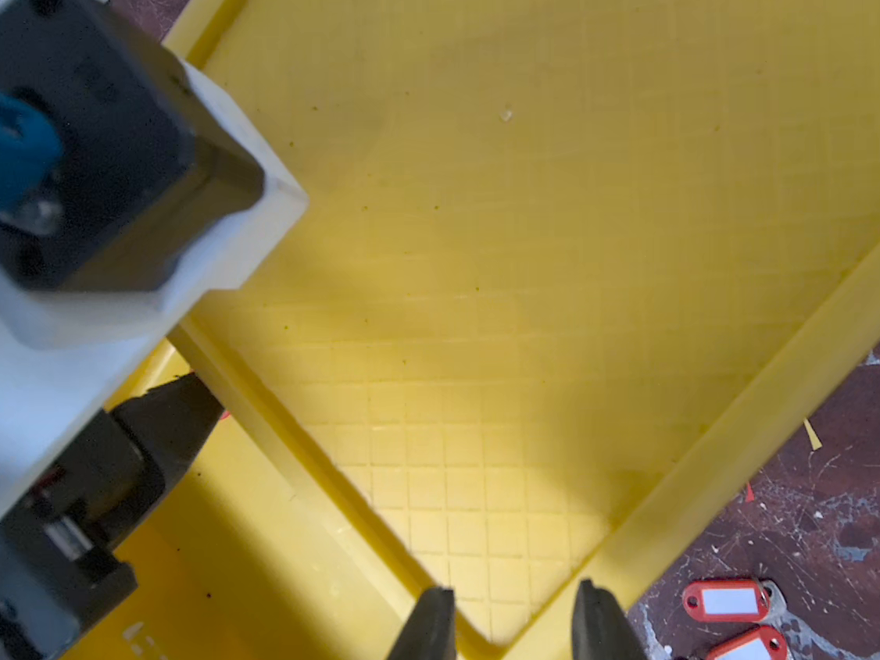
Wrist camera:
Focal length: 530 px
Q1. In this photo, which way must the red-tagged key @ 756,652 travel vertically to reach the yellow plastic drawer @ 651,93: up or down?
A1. Up.

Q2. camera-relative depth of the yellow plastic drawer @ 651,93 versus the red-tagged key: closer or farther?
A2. Closer.

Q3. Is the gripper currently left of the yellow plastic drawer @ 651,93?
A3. Yes.

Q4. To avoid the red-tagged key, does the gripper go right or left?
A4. Left.

